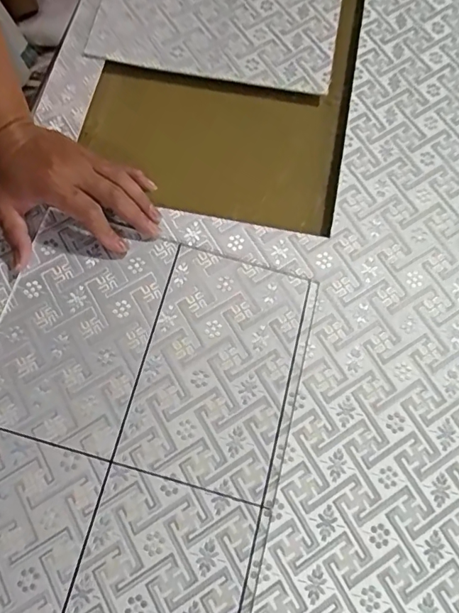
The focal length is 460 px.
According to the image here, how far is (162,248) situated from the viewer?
0.437 metres

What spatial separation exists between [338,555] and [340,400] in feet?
0.405

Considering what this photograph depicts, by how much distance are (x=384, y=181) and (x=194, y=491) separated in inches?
14.04

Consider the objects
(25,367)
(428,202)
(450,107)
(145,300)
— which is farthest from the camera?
(450,107)

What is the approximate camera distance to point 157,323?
0.411 m

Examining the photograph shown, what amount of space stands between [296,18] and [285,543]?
1.829ft

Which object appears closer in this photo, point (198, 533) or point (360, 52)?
point (198, 533)

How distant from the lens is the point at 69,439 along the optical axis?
35.1 cm

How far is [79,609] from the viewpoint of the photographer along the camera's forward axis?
0.300 m

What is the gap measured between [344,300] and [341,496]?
0.174 m

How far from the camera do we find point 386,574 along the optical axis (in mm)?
346

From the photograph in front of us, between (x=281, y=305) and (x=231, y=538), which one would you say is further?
(x=281, y=305)

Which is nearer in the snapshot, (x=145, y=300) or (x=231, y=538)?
(x=231, y=538)

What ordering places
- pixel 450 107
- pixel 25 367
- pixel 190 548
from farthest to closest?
pixel 450 107 > pixel 25 367 > pixel 190 548

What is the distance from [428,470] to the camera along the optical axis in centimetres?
38.5

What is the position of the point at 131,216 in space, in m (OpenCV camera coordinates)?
(-0.094, -0.080, 0.427)

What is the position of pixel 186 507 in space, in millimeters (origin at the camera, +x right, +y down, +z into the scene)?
(-35, 160, 342)

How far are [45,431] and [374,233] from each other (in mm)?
356

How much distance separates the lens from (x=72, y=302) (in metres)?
0.402

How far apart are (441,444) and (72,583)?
319 millimetres

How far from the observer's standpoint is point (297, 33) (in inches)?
22.48

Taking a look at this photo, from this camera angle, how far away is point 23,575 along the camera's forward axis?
0.303 m

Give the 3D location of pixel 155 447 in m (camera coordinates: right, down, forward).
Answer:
(-0.062, 0.118, 0.359)
